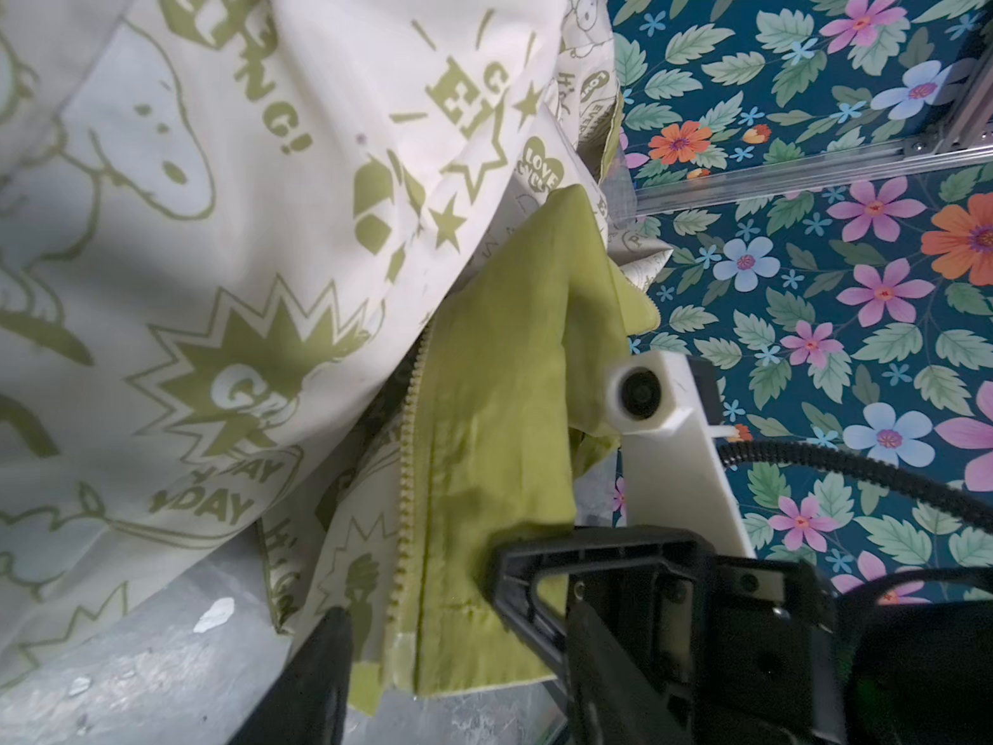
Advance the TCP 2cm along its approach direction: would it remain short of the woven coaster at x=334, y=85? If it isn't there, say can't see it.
can't see it
